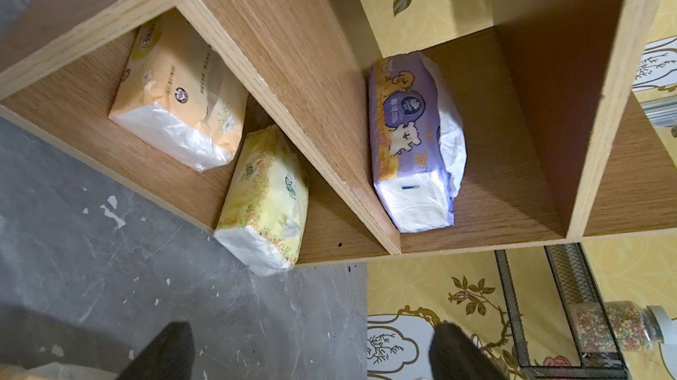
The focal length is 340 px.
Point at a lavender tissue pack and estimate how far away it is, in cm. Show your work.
Pixel: (414, 118)
Endpoints: (371, 145), (464, 138)
Apparent size = sqrt((464 - 371)**2 + (145 - 138)**2) = 93 px
Physical size ~ 7.5 cm
Depth = focal length * physical size / apparent size = 340 * 7.5 / 93 = 27.4 cm
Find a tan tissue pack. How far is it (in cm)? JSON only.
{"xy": [179, 103], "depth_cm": 25.2}
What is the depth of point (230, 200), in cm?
33.4
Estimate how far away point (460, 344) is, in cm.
8.2
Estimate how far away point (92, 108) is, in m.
0.245
